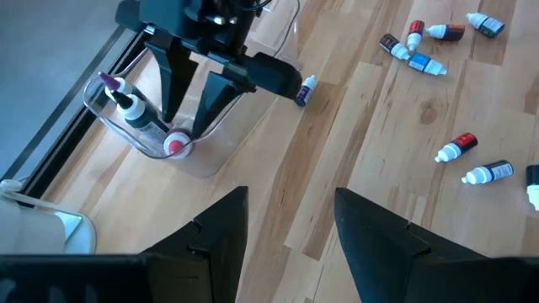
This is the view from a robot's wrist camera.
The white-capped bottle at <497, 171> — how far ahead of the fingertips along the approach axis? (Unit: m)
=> Approx. 0.173 m
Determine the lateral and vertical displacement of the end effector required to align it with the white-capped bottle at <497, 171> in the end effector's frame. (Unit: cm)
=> 23.4 cm right and 6.3 cm down
